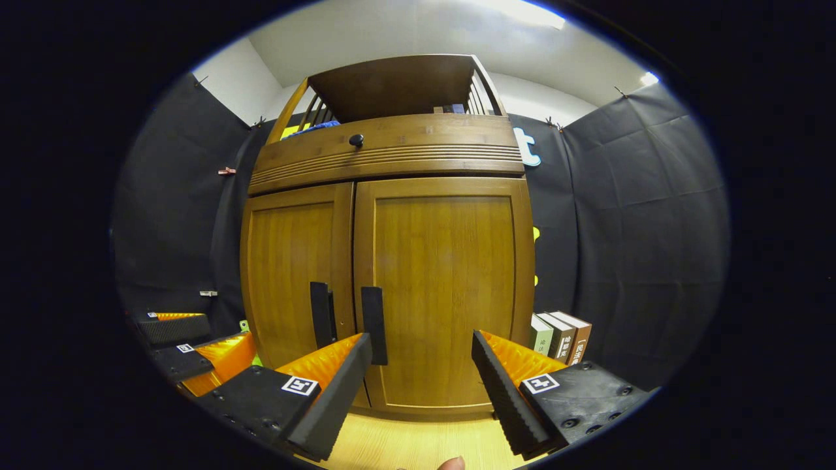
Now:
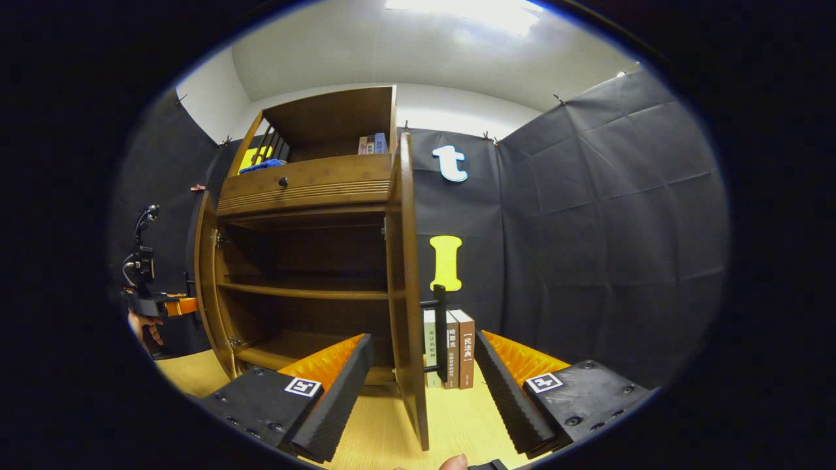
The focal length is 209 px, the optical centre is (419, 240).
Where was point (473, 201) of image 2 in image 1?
[549, 188]
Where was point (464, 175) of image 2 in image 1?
[537, 159]
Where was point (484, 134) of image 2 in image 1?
[547, 119]
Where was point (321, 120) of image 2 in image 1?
[382, 88]
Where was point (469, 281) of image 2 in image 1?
[545, 277]
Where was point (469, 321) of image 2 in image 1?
[585, 326]
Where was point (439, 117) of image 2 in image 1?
hidden
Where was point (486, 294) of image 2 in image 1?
[560, 292]
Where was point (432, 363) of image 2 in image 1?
hidden
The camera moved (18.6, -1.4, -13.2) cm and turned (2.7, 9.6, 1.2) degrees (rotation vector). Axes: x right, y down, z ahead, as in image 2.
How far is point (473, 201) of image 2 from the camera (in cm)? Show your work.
In image 1: (549, 188)
Lens distortion: too large to triangulate
Depth by eye ≈ 114.4 cm
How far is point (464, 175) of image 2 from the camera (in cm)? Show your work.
In image 1: (537, 159)
Lens distortion: too large to triangulate
Depth by eye ≈ 115.5 cm
